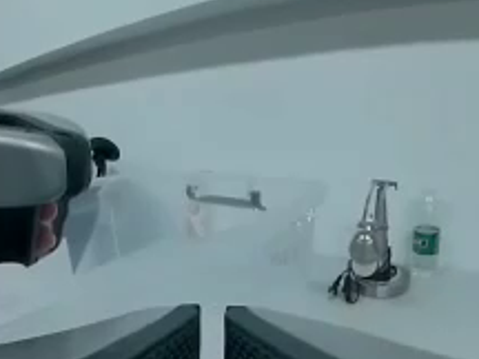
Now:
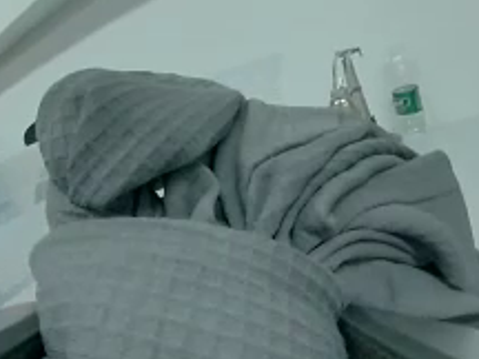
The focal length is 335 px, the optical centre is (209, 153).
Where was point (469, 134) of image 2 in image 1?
[473, 285]
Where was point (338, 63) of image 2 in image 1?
[373, 192]
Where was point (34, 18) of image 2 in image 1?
[97, 46]
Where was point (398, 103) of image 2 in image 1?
[417, 241]
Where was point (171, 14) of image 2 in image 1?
[227, 89]
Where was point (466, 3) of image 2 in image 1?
out of view
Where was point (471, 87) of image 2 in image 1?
out of view
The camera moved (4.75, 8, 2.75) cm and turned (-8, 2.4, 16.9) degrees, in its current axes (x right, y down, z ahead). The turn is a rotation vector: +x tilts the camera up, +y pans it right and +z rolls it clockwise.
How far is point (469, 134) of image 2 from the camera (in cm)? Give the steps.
Same point in image 1: (473, 285)
Lens distortion: too large to triangulate
Estimated depth ≈ 65.2 cm
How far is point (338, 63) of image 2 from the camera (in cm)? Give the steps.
Same point in image 1: (373, 192)
Lens distortion: too large to triangulate
Estimated depth ≈ 68.4 cm
